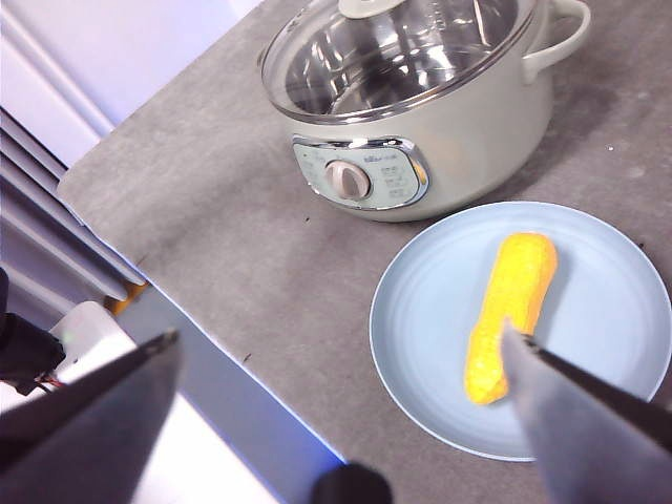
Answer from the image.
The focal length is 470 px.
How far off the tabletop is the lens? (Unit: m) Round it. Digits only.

0.33

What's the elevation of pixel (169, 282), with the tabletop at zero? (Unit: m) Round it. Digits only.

0.00

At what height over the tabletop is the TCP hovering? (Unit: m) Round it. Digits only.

0.22

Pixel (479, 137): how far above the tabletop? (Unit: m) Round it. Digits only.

0.08

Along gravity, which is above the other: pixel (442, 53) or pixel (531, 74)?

pixel (531, 74)

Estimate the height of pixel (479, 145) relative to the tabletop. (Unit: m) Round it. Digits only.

0.08

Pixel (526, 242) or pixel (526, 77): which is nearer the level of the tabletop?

pixel (526, 242)

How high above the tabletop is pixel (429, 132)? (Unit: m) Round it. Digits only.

0.11

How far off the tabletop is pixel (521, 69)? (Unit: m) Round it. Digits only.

0.11

